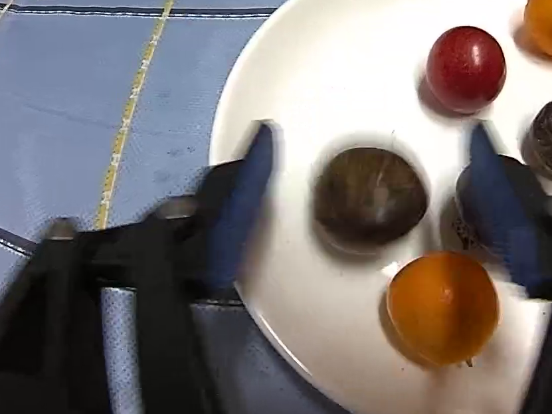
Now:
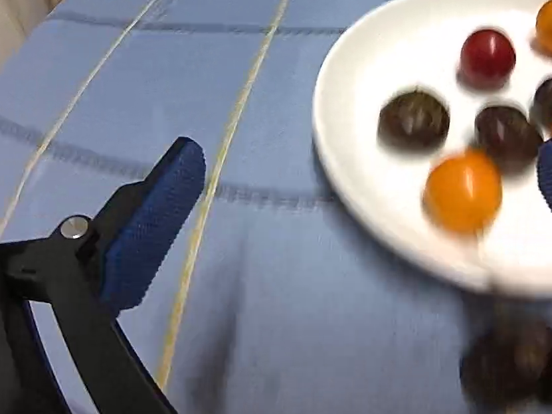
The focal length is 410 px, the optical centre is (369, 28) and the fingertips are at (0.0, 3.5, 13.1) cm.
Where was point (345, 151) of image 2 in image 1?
[268, 259]
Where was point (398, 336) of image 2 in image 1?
out of view
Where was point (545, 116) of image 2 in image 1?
[549, 163]
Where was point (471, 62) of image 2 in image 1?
[447, 77]
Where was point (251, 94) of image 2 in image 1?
[138, 109]
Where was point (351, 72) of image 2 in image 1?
[272, 81]
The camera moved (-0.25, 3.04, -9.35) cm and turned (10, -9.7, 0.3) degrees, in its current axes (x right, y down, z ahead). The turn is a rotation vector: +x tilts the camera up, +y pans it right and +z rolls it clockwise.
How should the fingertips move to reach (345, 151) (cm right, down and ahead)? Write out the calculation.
In image 1: (268, 259)
Lens distortion: noticeable, but triangulation still works here
Corrected for the turn = (268, 259) rotated by (-10, 9.7, -0.3) degrees = (333, 356)
Parallax in y = 356 − 151 = 205 px
Pixels from centre = 356 − 28 = 328 px
Depth = (focal length × move down − pixels from centre × move ahead) ÷ parallax = (410 × 3.04 − 328 × (-9.35)) ÷ 205 = (1246.4 − (-3066.8)) ÷ 205 = 4313.2 ÷ 205 = 21.0 cm
Right of the camera ≈ -1.3 cm
Down from the camera ≈ 6.6 cm
Offset = (right, down, depth) − fingertips = (-1.3, 6.6, 21.0) − (0.0, 3.5, 13.1) = (-1.3, 3.1, 7.9) cm
Between the fingers? no
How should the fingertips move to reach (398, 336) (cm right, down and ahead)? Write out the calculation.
In image 1: out of view, so can't triangulate
Estimated depth ≈ 14.5 cm
Right of the camera ≈ 1.3 cm
Down from the camera ≈ 13.9 cm
Offset = (right, down, depth) − fingertips = (1.3, 13.9, 14.5) − (0.0, 3.5, 13.1) = (1.3, 10.4, 1.4) cm
Between the fingers? no
